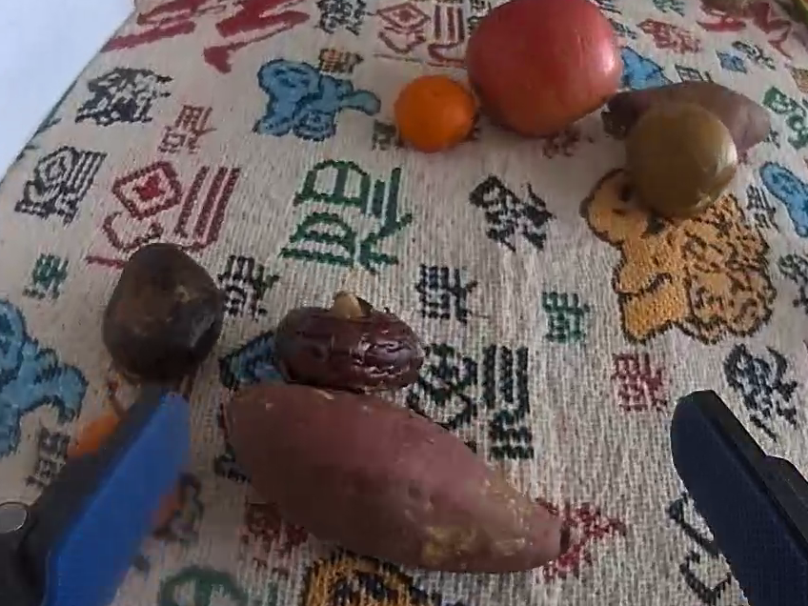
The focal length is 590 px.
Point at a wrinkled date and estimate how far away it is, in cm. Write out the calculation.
Location: (345, 348)
Endpoints: (275, 332), (423, 354)
Size in the image = sqrt((423 - 275)^2 + (354 - 332)^2) = 150 px
Actual size: about 4.0 cm
Distance from the camera = focal length * actual size / size in the image = 590 * 4.0 / 150 = 15.7 cm
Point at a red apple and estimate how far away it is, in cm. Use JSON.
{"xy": [545, 61], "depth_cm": 22.8}
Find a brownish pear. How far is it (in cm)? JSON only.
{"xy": [682, 159], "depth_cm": 22.0}
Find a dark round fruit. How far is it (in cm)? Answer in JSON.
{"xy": [164, 313], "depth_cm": 15.5}
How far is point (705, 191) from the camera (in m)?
0.221
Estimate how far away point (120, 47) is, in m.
0.279
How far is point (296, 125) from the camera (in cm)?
25.3
